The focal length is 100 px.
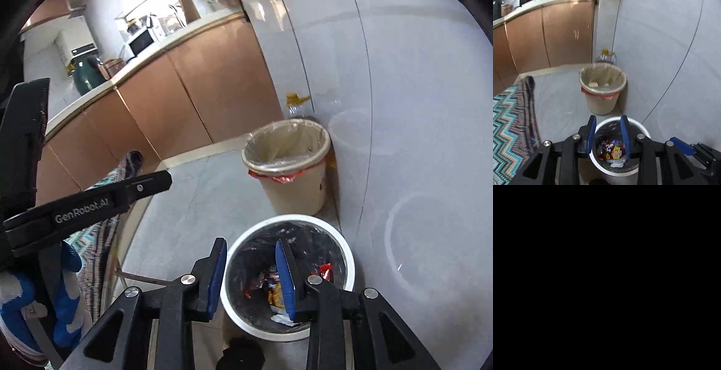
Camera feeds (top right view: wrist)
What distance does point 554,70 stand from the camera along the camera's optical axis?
953 millimetres

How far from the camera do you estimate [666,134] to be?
29.8 cm

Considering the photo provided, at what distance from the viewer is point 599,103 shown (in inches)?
23.34

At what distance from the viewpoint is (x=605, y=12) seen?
0.521 meters

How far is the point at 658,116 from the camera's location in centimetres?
34.5

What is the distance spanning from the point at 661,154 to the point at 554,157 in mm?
91

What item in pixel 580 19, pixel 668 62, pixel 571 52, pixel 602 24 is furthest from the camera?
pixel 571 52

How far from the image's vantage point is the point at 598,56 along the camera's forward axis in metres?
0.790

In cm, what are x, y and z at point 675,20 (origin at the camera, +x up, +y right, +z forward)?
(21.6, 20.4, 18.1)

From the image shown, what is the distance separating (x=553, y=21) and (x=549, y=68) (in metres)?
0.504

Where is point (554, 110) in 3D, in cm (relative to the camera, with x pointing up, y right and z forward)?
(-13.8, -41.2, 68.4)

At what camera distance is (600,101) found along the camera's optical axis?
56.4cm

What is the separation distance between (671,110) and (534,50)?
1119 millimetres

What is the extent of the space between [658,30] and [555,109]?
2.633 feet

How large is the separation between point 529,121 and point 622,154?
0.413 meters

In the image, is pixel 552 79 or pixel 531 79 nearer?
pixel 531 79

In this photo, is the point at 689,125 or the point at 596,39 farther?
the point at 596,39

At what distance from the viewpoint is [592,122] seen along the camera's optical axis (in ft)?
0.341

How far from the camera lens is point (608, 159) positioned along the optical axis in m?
0.393

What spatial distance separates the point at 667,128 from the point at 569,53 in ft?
3.190

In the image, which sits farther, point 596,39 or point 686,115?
point 596,39

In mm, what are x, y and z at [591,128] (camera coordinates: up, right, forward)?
(-36, -16, 93)

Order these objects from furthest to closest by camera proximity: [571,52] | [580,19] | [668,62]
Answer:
[571,52]
[580,19]
[668,62]
